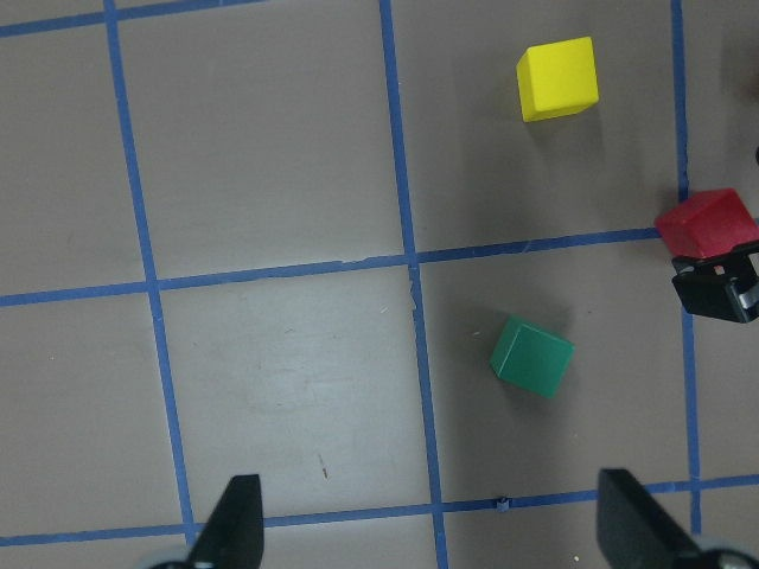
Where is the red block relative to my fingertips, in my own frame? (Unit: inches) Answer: 9.7 inches to the right, then 3.0 inches up, then 11.3 inches forward
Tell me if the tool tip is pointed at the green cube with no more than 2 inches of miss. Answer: No
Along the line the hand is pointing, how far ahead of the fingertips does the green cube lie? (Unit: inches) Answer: 11.4 inches
